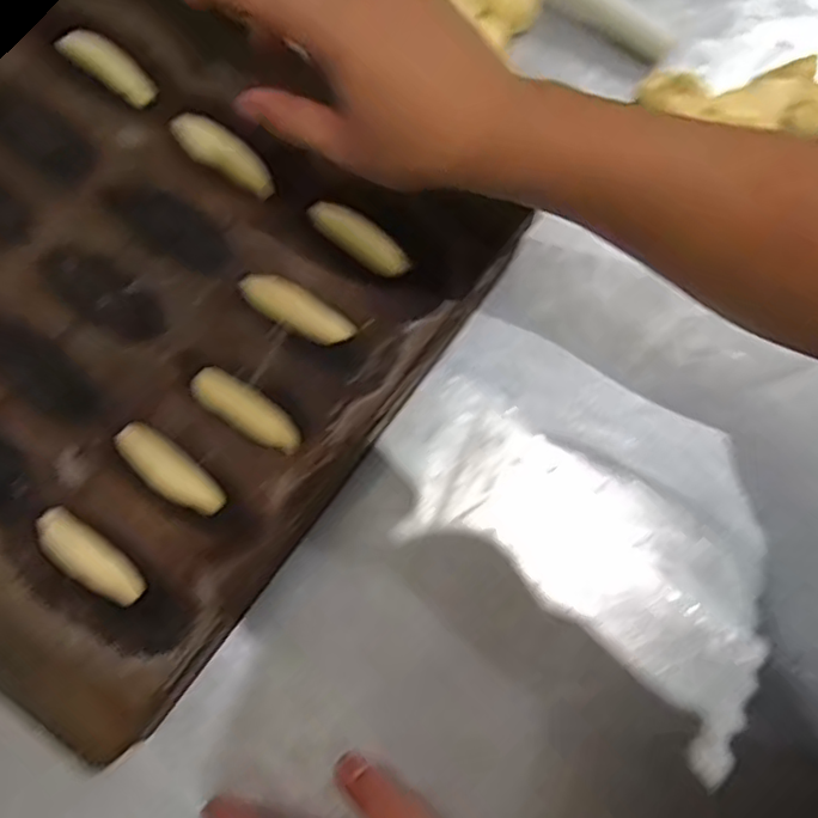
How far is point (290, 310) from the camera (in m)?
0.425
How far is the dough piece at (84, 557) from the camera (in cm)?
39.7
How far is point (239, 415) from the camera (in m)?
0.411
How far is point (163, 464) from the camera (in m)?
0.405
